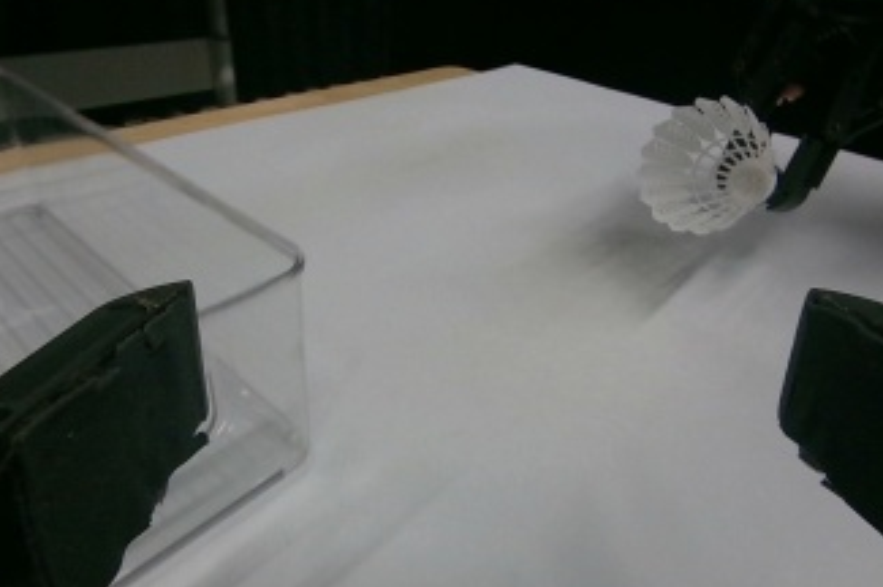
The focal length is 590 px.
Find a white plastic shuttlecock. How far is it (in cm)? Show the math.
Pixel: (707, 172)
Opposite edges: (661, 123), (748, 210)
Span in the image = √((748 - 661)² + (210 - 123)²) = 123 px
Real span ≈ 6.3 cm
Depth = focal length · real span / span in the image = 590 · 6.3 / 123 = 30.2 cm
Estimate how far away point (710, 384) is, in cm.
25.2
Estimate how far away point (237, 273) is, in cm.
18.8
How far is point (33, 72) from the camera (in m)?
1.439
